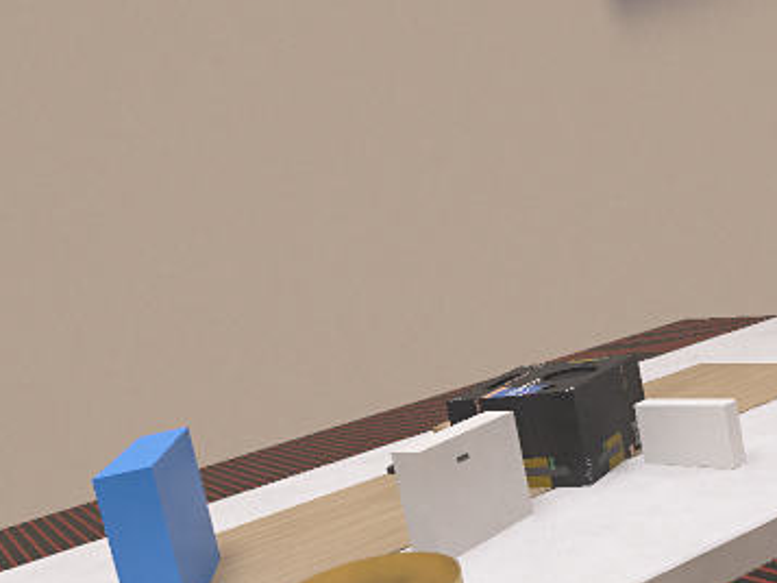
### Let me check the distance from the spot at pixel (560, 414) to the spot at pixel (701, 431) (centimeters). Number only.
10.6

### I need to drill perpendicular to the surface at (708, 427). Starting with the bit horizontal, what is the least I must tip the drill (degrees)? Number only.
0

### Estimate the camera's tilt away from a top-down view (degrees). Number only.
87

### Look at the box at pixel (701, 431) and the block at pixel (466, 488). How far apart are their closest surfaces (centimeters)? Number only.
12.0

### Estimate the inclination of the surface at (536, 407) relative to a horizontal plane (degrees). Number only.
90

